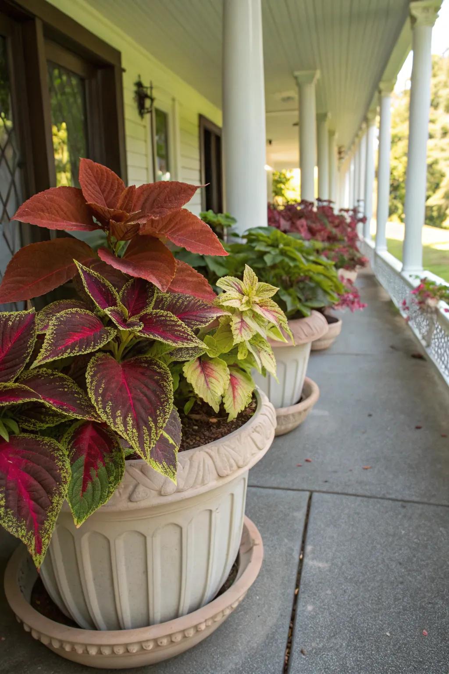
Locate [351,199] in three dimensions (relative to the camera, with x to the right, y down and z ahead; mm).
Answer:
(4240, -4577, 18250)

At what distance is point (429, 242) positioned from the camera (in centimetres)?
1714

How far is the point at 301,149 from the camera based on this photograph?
274 inches

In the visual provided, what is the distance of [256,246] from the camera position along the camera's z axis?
257 centimetres

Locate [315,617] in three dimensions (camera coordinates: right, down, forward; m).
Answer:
(0.26, 0.81, 1.57)

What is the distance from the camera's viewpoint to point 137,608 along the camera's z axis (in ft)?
4.39

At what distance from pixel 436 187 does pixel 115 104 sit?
27.7 metres

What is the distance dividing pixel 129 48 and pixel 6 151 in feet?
6.93

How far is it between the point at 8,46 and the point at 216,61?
9.99 ft

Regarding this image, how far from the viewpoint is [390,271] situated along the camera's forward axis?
681 cm

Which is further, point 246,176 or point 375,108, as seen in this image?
point 375,108

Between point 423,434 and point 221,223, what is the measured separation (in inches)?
58.9

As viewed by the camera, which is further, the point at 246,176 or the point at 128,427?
the point at 246,176

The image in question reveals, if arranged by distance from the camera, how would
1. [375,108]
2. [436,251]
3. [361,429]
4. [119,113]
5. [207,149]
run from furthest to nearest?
[436,251]
[375,108]
[207,149]
[119,113]
[361,429]

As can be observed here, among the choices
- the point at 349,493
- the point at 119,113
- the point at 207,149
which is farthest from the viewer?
the point at 207,149

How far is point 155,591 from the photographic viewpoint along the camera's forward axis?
4.33 ft

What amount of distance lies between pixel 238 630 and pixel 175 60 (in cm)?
539

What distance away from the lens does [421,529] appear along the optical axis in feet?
6.49

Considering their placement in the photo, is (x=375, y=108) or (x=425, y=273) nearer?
(x=425, y=273)

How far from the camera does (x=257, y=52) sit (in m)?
2.96

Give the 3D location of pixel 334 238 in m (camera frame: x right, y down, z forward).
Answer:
(0.97, -0.87, 4.81)

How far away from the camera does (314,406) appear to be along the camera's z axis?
128 inches

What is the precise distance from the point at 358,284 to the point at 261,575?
7270 millimetres
